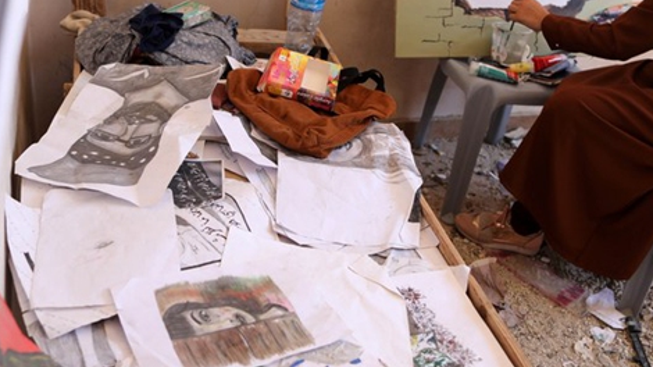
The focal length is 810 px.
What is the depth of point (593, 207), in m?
2.29
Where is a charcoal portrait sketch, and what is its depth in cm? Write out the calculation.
Location: (117, 125)
Endpoints: (35, 178), (217, 66)
Size in the image = √((217 - 35)² + (178 - 66)²) = 214 px
Physical size ≈ 46.8 cm
Distance = focal length × physical size / size in the image = 810 × 46.8 / 214 = 177.1 cm
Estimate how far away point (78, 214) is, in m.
1.52
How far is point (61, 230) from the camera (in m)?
1.49
